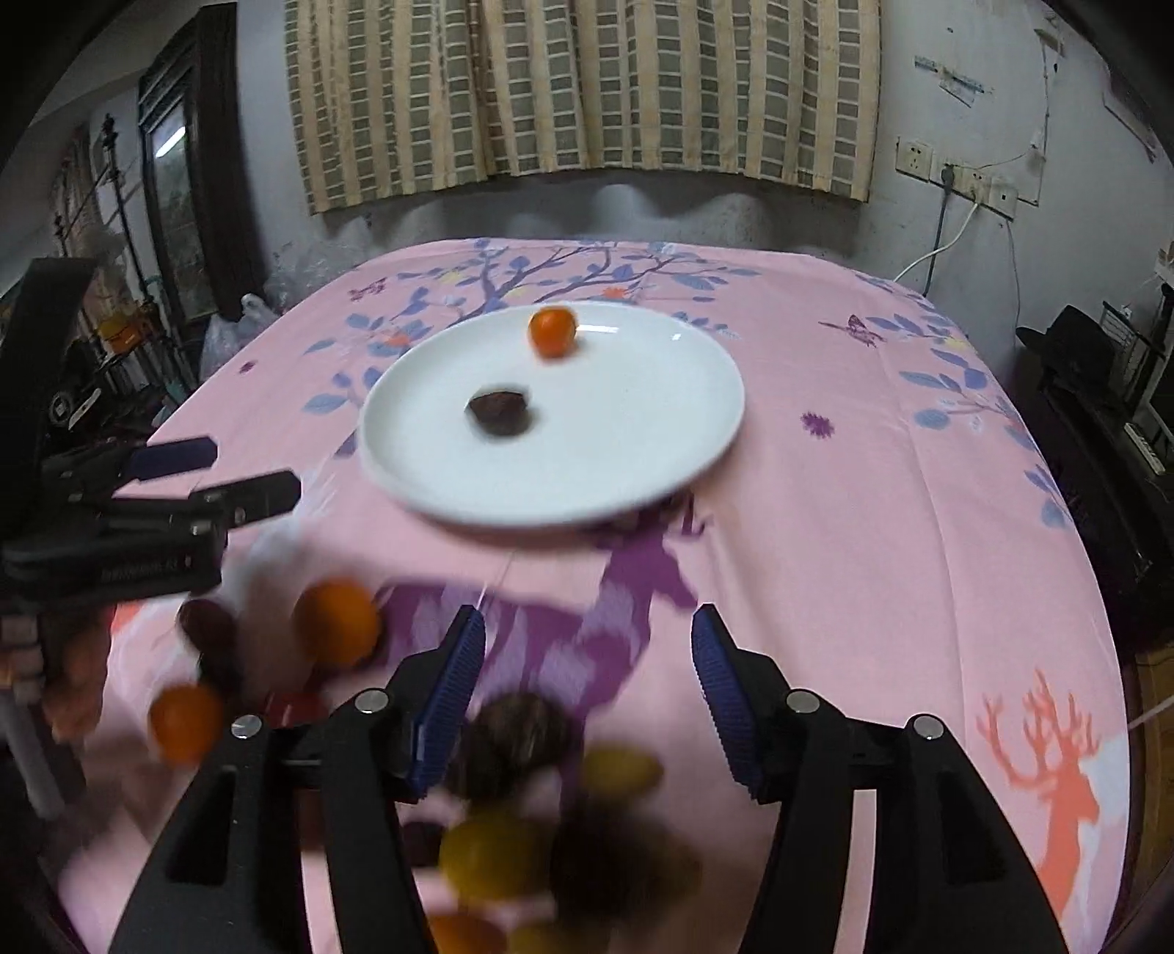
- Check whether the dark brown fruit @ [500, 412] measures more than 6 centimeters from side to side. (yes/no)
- No
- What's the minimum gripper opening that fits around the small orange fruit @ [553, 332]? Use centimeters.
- Best guess: 3.8 centimeters.
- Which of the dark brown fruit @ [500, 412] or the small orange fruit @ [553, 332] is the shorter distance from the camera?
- The dark brown fruit, I think.
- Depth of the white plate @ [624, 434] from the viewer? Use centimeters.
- Approximately 28.6 centimeters.
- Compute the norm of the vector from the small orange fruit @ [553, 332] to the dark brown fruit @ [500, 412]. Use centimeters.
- 9.8 centimeters
